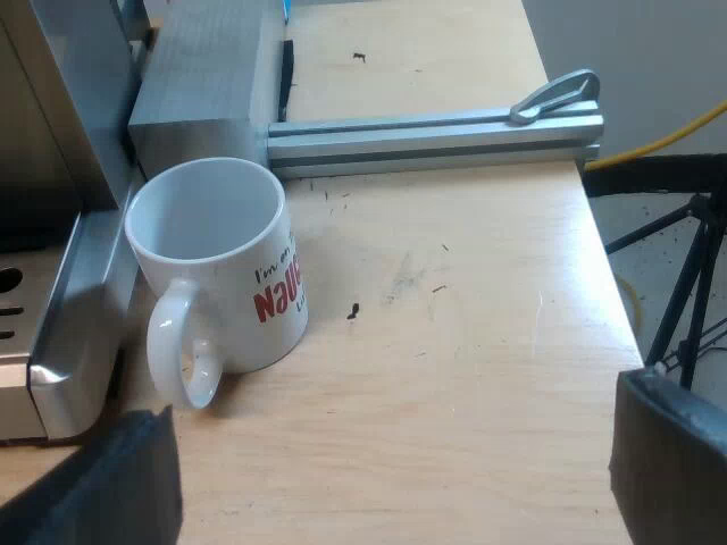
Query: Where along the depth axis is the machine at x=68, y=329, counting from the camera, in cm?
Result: It's roughly 36.2cm from the lens.
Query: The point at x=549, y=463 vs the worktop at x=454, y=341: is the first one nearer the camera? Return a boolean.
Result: true
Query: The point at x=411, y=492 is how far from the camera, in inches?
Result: I'd say 13.6in.
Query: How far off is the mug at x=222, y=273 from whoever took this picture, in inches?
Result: About 13.3in from the camera.
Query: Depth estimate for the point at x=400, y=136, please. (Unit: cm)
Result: Looks like 49.8cm.
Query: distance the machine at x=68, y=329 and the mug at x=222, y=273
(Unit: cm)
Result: It comes to 9.2cm.
